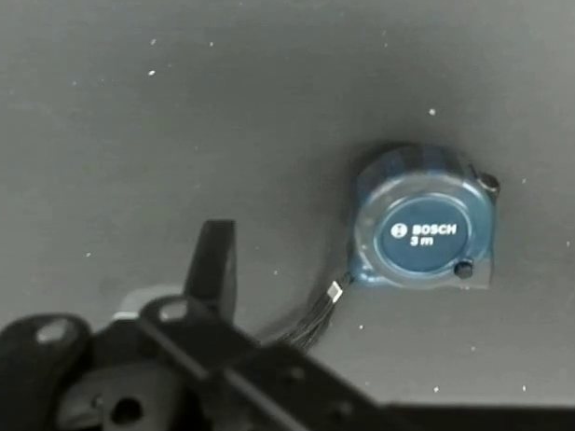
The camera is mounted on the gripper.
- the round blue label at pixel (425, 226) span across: 1.4 inches
